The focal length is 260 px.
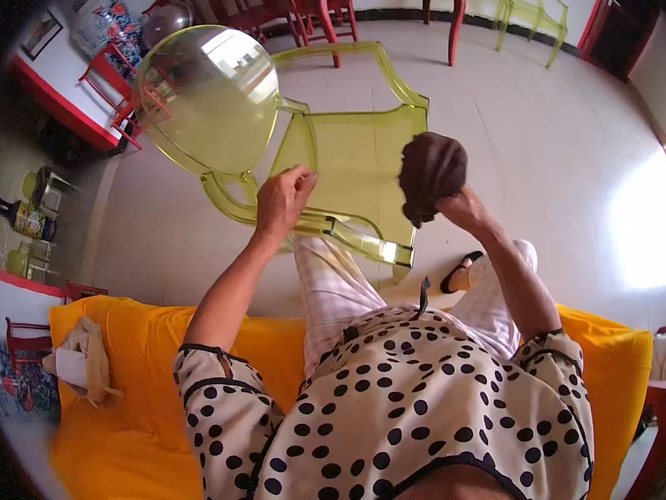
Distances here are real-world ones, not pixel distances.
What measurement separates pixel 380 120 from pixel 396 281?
0.609 metres

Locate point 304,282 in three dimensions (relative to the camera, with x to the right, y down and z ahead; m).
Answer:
(-0.067, 0.074, 0.583)

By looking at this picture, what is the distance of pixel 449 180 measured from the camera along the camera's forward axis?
30.3 cm

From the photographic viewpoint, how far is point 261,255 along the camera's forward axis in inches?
14.12

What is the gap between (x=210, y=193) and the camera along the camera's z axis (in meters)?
0.473

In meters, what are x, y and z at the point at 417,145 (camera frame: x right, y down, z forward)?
(0.122, -0.155, 0.338)

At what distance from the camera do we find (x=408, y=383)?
8.91 inches

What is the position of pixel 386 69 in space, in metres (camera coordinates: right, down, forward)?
(0.135, -0.495, 0.558)

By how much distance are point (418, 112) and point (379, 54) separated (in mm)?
216

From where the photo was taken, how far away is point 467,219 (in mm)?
303

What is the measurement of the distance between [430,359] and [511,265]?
0.545ft

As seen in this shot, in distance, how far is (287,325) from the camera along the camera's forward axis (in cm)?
55.2

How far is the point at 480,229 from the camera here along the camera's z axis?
0.977ft

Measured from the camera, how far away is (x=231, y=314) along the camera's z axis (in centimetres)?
32.4

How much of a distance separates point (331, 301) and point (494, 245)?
35.4 cm

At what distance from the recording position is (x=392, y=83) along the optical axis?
23.06 inches

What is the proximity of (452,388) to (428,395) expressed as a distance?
2.5cm
